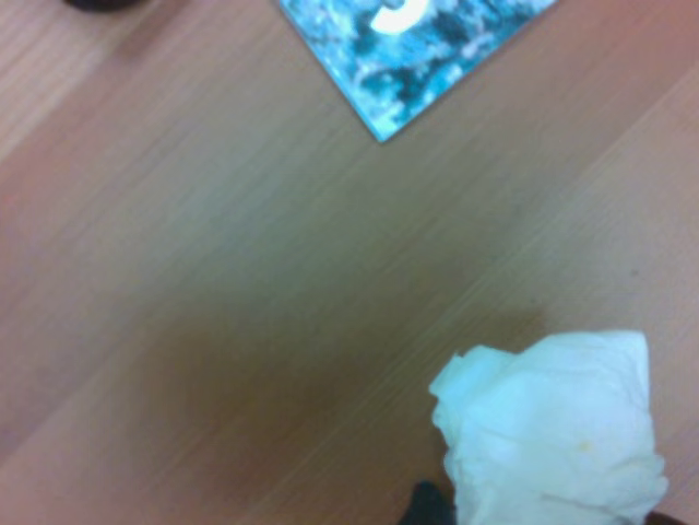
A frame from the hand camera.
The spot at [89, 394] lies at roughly 15 cm from the camera.
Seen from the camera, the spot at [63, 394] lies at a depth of 15 cm.
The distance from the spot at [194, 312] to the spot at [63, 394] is 4 cm.
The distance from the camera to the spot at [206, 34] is 15 cm.
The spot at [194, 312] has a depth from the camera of 15 cm.
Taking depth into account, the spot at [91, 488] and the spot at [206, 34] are 11 cm apart.
